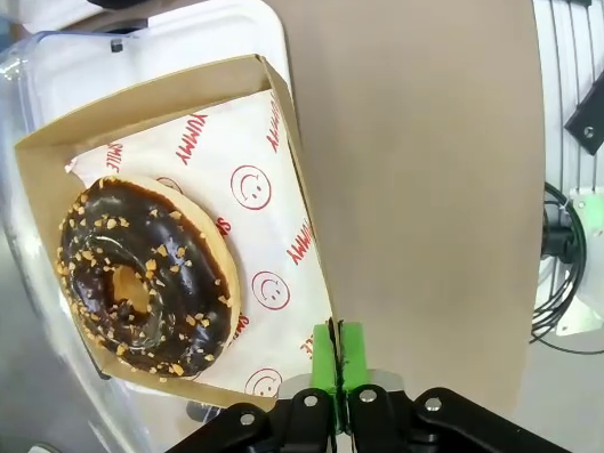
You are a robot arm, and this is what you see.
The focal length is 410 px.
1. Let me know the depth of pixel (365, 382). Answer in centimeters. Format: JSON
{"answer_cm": 11.3}
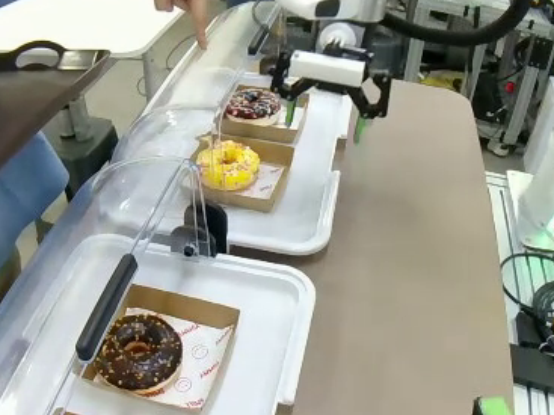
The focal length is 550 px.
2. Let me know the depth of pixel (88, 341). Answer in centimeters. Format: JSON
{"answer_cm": 34.5}
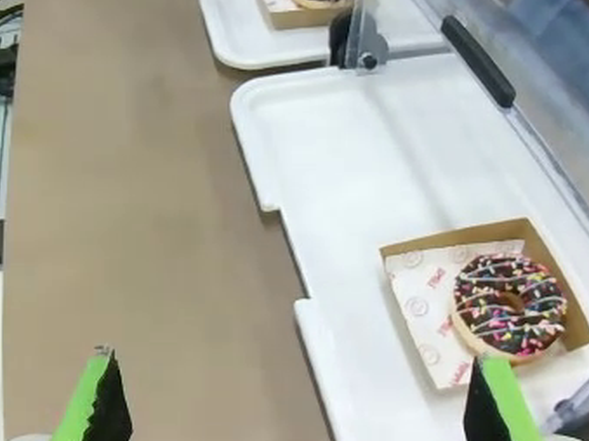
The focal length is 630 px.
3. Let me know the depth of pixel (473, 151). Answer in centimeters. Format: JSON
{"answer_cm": 62.4}
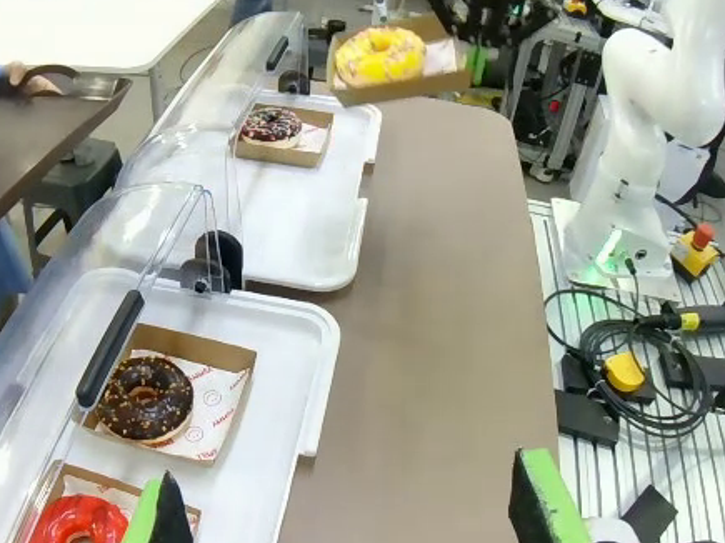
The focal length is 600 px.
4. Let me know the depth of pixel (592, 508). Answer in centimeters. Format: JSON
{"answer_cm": 69.0}
